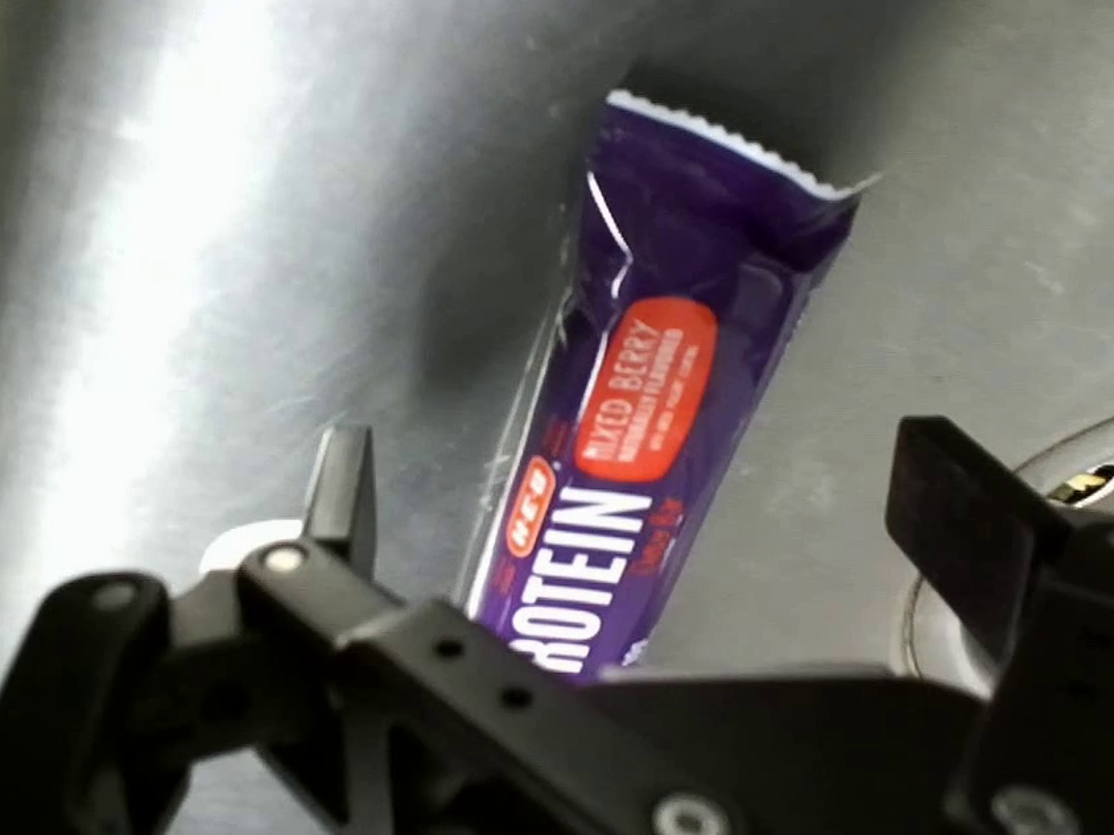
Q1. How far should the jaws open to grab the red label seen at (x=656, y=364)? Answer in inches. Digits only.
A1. 0.7

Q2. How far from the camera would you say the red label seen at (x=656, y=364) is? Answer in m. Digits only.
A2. 0.156

